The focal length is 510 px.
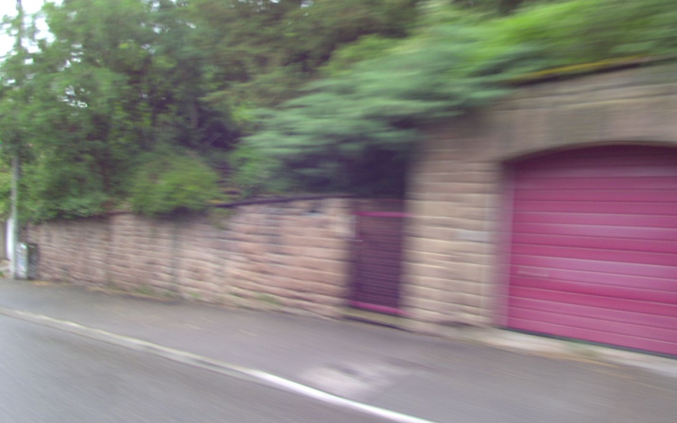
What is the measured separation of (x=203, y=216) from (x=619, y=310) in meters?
6.74

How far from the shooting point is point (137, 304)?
9072 millimetres

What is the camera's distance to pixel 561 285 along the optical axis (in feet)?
21.2

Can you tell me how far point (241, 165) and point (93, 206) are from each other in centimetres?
368

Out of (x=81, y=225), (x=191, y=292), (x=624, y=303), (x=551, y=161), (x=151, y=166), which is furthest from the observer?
(x=81, y=225)

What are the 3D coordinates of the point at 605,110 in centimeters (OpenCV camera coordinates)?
(280, -103, 583)

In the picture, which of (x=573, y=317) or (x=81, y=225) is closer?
(x=573, y=317)

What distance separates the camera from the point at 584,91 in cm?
600

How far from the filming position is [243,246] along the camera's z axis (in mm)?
8837

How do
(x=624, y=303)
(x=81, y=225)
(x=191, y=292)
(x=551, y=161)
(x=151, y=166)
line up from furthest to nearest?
(x=81, y=225) → (x=151, y=166) → (x=191, y=292) → (x=551, y=161) → (x=624, y=303)

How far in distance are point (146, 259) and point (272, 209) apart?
399cm

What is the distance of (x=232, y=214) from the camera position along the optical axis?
904cm

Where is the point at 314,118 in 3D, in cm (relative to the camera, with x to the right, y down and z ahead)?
(-35, -126, 716)

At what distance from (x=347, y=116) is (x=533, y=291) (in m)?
3.31

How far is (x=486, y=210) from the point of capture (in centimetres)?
649

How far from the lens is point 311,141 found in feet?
26.2

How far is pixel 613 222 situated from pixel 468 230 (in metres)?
1.53

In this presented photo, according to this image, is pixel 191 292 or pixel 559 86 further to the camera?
pixel 191 292

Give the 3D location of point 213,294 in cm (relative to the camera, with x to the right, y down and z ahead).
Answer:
(-237, 153, 935)

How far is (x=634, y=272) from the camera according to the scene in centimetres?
607

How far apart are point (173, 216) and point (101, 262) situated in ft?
10.3

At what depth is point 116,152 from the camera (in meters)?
13.0

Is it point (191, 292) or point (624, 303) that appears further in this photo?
point (191, 292)
